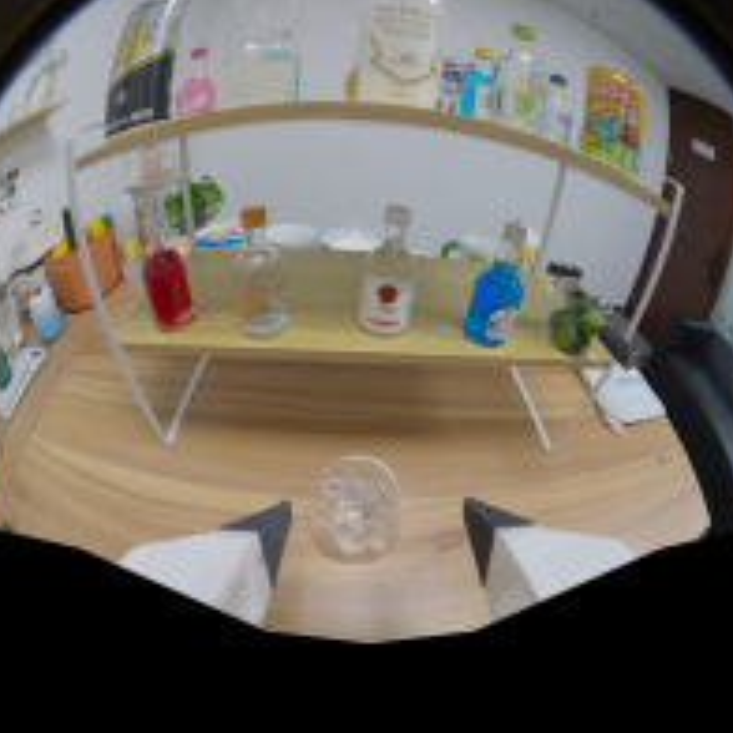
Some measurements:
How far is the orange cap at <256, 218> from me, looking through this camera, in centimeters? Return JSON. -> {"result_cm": 19.2}
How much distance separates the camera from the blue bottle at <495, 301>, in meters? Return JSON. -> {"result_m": 0.231}
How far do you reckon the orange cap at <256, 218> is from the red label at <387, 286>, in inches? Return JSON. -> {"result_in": 4.0}
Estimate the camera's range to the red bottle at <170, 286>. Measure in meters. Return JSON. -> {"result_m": 0.219}
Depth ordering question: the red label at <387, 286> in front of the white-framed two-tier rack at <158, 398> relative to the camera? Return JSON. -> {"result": true}
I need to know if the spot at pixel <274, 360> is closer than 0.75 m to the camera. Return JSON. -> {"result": true}
